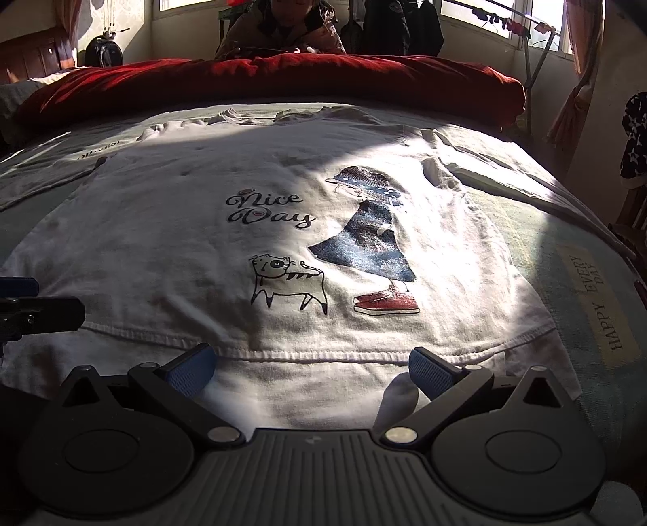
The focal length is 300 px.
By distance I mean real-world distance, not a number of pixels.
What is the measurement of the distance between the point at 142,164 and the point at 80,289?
21.2 centimetres

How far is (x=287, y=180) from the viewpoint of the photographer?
0.890 ft

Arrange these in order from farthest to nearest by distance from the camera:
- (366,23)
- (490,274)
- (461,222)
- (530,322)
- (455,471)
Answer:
1. (366,23)
2. (461,222)
3. (490,274)
4. (530,322)
5. (455,471)

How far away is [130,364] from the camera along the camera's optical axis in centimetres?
13.4

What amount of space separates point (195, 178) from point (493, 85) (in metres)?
0.82

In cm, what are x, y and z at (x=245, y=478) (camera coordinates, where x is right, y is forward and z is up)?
(-1.2, 4.4, -3.5)

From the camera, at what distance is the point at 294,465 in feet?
0.16

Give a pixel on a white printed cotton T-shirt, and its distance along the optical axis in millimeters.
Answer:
(170, 259), 189 millimeters

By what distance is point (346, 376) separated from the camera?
144 mm

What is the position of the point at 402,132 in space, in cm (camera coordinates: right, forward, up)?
(14.3, 43.3, 23.6)

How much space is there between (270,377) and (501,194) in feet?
1.15

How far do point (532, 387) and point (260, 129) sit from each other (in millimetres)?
439

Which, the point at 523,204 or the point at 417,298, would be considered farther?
the point at 523,204

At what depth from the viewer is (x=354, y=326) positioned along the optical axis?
0.16 metres

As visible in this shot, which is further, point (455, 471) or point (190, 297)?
point (190, 297)

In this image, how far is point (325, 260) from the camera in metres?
0.20

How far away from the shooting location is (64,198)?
26.6cm

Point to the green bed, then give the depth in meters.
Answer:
(526, 227), 0.263 meters

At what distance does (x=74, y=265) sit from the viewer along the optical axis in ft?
0.60
